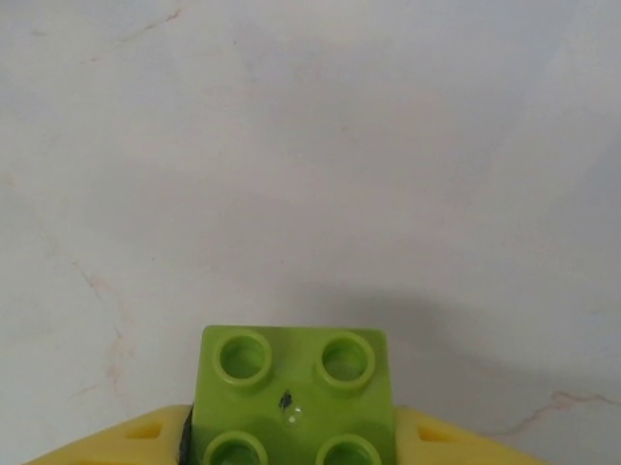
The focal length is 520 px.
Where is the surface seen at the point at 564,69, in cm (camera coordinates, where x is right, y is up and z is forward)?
(7.6, 4.9, 16.0)

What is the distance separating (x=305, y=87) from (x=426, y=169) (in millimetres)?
45

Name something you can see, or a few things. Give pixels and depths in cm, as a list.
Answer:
- separate square lime-green brick (294, 431): 7.6 cm

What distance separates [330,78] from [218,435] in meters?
0.12

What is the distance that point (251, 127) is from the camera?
0.15 meters

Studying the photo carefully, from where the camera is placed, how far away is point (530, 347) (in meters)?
0.12

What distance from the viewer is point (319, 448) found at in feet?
0.24

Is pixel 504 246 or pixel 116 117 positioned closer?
pixel 504 246

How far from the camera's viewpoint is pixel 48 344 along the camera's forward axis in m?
0.13

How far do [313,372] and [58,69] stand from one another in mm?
141

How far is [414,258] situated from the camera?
0.441ft

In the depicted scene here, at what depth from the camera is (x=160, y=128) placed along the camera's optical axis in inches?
6.08

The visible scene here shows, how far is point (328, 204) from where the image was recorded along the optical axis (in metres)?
0.14

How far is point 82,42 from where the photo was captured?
0.17 metres

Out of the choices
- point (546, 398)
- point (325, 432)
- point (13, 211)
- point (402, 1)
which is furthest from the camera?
point (402, 1)

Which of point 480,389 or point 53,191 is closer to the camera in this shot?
point 480,389

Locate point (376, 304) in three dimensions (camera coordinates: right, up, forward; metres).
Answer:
(0.016, -0.018, 0.129)

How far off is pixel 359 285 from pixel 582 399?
57 millimetres
